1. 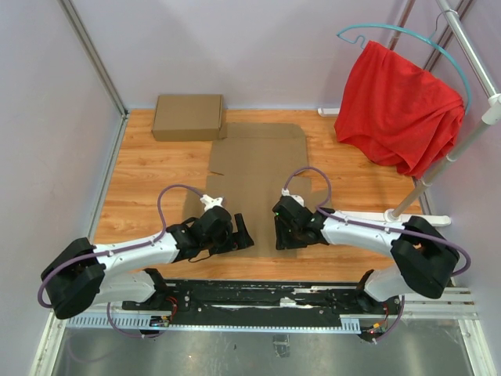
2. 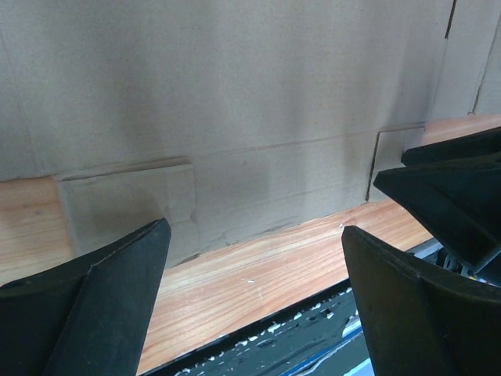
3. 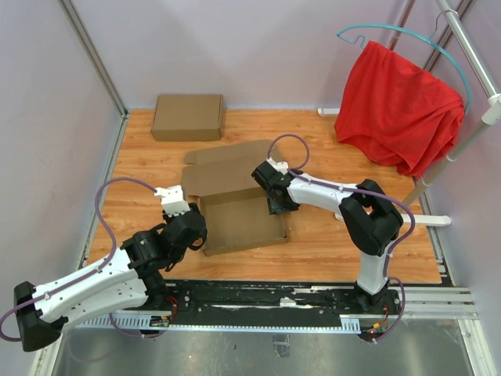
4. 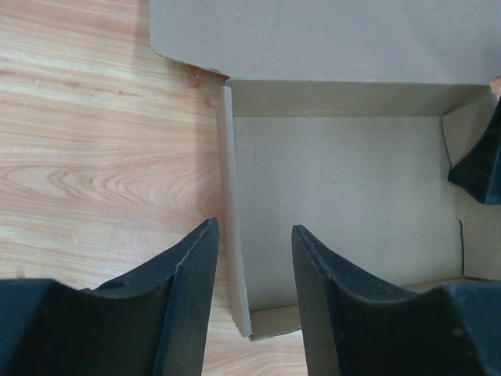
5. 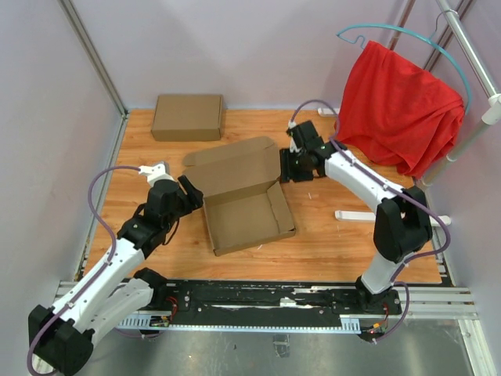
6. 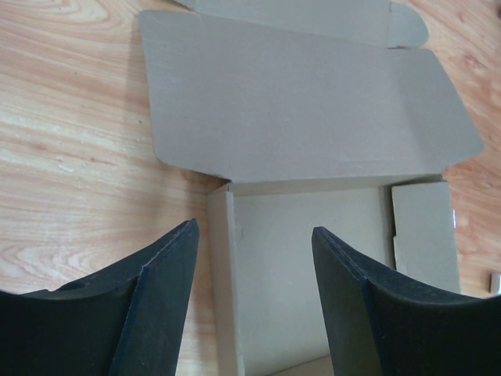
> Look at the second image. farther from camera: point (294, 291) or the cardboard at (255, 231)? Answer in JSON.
{"answer": "point (294, 291)"}
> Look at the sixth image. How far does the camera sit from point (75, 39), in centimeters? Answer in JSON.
{"answer_cm": 25.2}
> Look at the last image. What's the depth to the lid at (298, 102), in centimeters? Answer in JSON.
{"answer_cm": 30.1}
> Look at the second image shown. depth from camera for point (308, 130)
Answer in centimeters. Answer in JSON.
{"answer_cm": 18.2}
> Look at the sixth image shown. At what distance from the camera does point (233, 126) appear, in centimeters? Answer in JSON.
{"answer_cm": 26.2}
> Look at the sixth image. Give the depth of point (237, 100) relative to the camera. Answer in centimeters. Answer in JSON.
{"answer_cm": 27.5}
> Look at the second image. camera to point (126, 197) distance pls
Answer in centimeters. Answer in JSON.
{"answer_cm": 13.9}
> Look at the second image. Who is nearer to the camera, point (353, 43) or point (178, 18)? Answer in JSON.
{"answer": "point (178, 18)"}
